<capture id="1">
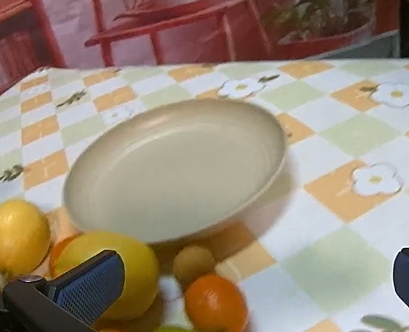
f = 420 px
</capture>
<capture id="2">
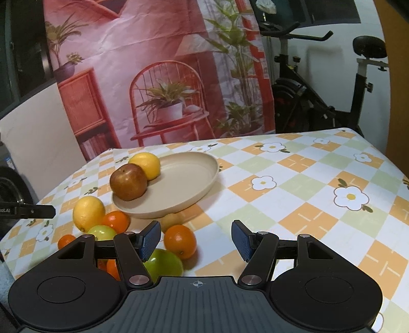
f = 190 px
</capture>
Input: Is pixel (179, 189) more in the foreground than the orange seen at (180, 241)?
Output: no
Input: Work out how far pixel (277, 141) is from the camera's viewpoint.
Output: 41.6 cm
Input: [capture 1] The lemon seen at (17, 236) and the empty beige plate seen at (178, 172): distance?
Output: 15.1 cm
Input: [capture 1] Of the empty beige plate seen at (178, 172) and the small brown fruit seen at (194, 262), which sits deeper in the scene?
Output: the empty beige plate
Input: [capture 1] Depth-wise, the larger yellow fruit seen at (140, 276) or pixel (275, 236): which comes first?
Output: the larger yellow fruit seen at (140, 276)
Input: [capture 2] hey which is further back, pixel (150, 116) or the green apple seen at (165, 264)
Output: pixel (150, 116)
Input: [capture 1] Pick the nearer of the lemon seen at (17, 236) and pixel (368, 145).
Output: the lemon seen at (17, 236)
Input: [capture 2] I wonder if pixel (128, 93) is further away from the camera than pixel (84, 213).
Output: yes
